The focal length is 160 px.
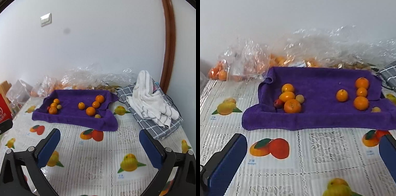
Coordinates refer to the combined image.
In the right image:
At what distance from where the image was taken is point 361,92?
42.2cm

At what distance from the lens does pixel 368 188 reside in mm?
242

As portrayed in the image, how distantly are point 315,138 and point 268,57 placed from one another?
305 mm

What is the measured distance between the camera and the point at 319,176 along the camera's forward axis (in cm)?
27.0

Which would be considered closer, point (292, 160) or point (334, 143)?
point (292, 160)

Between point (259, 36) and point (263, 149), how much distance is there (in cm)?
41.5

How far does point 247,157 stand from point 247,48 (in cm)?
34.3

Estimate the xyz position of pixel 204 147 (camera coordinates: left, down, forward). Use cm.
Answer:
(21.6, 11.3, 30.7)

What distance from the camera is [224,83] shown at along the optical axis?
1.610 ft

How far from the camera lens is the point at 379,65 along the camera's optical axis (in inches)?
21.19

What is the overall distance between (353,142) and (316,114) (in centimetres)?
10.2

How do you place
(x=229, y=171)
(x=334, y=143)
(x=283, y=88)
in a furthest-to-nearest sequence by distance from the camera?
(x=283, y=88), (x=334, y=143), (x=229, y=171)

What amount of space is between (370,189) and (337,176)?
70 mm

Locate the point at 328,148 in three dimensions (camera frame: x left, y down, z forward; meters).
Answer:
(-0.062, 0.107, 0.319)

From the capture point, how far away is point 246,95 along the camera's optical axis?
1.471 feet

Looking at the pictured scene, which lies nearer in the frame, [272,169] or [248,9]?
[272,169]

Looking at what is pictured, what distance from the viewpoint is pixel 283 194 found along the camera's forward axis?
24.3cm

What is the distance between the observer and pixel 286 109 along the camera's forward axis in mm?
374

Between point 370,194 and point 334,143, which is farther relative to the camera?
point 334,143

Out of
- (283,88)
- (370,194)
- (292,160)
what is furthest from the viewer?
(283,88)

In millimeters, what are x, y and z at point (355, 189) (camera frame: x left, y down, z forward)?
(-101, 169, 243)

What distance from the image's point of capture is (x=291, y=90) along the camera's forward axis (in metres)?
0.423

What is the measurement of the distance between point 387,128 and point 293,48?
0.374 meters
